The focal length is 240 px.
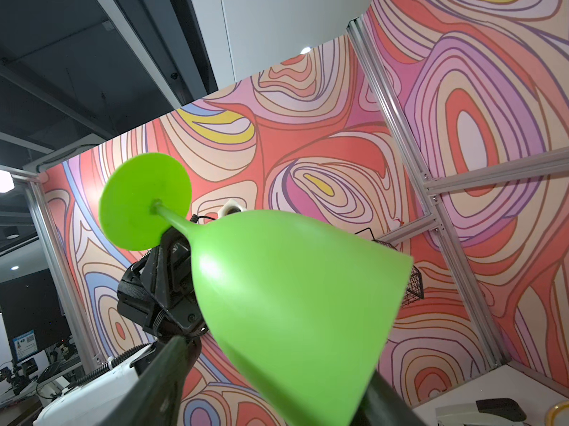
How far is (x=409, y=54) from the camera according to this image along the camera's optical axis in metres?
0.633

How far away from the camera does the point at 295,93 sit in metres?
0.712

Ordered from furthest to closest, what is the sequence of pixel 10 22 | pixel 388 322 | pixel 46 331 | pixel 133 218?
pixel 10 22
pixel 46 331
pixel 133 218
pixel 388 322

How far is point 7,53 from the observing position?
1.850 m

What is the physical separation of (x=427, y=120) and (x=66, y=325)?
1218mm

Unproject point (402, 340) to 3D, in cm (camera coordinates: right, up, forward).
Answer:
(32.1, -33.5, 71.1)

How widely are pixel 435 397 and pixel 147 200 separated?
85.1 centimetres

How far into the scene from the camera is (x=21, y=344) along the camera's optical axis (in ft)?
1.967

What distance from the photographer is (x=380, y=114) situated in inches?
29.08

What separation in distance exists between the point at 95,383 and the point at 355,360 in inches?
15.76

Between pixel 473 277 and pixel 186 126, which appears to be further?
pixel 473 277

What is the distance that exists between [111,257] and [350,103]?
0.812 metres

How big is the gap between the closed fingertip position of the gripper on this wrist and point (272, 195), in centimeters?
60.2

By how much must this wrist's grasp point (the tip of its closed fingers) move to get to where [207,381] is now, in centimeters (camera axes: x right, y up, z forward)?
(-20.3, -38.7, 54.5)

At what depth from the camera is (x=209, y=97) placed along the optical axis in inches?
26.77

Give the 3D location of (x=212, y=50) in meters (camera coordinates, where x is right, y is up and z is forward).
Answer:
(-0.665, 1.396, 2.114)

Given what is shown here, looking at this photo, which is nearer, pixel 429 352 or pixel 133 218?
pixel 133 218

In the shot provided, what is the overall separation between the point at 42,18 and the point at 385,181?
294.5 centimetres

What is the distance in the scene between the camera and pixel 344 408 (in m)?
0.064

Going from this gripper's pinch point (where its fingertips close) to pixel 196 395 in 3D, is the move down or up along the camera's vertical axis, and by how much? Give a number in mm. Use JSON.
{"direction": "down", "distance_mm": 424}

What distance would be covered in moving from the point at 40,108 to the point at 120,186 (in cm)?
343.5

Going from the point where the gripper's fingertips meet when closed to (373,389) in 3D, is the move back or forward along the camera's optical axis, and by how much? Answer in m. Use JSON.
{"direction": "back", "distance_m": 0.026}

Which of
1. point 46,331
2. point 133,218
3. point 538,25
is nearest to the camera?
point 133,218

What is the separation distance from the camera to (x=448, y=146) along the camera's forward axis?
2.080ft

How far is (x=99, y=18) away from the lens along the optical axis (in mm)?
1971

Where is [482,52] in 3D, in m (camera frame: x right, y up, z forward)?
(0.365, 0.282, 0.498)

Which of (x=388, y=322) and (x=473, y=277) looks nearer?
(x=388, y=322)
